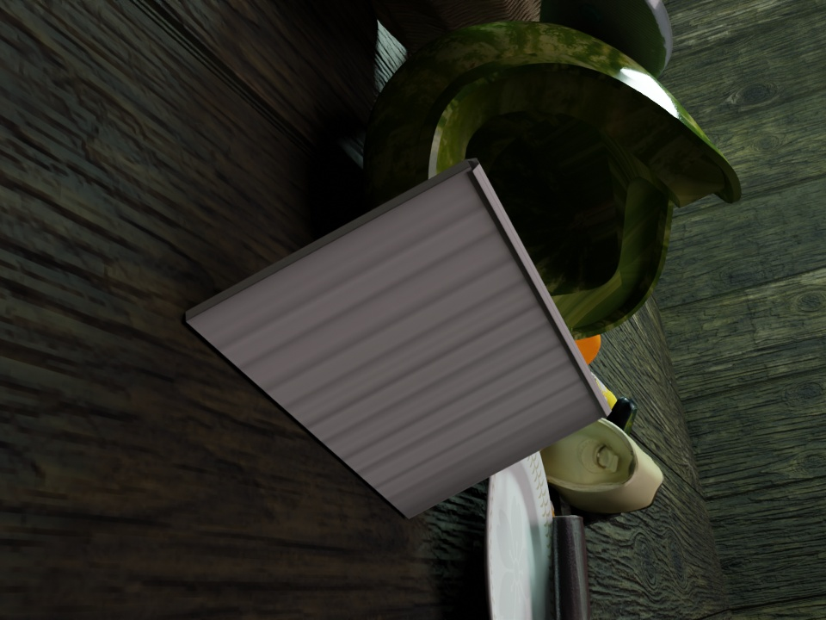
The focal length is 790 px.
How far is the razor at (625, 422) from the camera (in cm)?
90.1
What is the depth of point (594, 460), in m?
0.757
